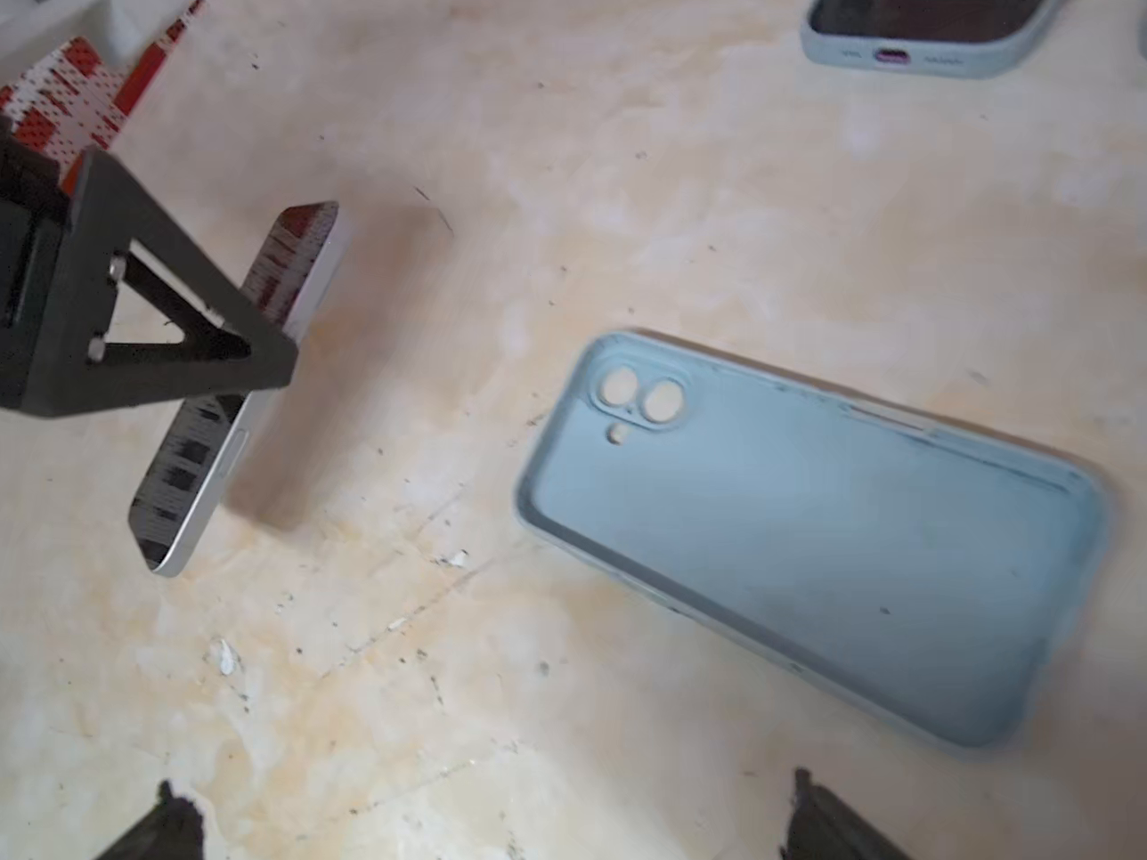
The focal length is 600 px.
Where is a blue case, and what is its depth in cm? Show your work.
Pixel: (820, 543)
Endpoints: (753, 642), (869, 398)
Size in the image = sqrt((869 - 753)^2 + (642 - 398)^2) = 270 px
True size ≈ 7.7 cm
Depth = focal length * true size / size in the image = 600 * 7.7 / 270 = 17.1 cm
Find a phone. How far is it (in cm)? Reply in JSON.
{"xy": [181, 497], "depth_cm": 22.9}
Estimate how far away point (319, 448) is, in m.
0.28
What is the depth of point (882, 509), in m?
0.17
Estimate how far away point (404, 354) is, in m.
0.27
